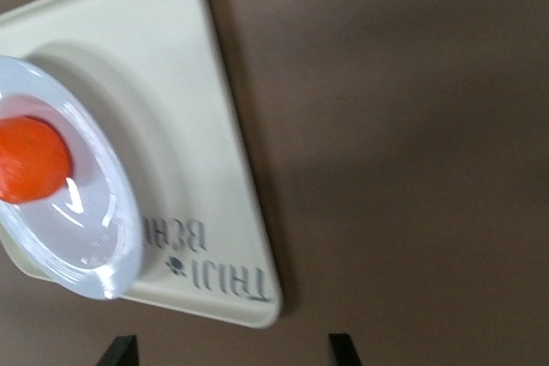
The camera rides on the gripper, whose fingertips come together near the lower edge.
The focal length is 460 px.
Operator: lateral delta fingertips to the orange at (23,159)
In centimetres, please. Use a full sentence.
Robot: The sideways correction needed to align the end effector with the orange at (23,159) is 17.8 centimetres to the left.
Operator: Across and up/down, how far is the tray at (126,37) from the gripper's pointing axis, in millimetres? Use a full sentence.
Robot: To line the gripper up with the tray at (126,37) in its own frame, it should move 81 millimetres to the left and 140 millimetres up.
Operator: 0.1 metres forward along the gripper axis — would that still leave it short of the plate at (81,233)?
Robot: yes
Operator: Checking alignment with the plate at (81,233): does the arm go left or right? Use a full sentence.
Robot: For alignment with the plate at (81,233), the direction of travel is left.
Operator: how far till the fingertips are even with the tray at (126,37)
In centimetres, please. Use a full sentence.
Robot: For the fingertips to be even with the tray at (126,37), the arm must advance 16.7 centimetres.
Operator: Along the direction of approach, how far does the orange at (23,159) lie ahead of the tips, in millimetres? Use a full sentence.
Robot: Looking down the gripper's axis, the fingertips are behind the orange at (23,159) by 211 millimetres.
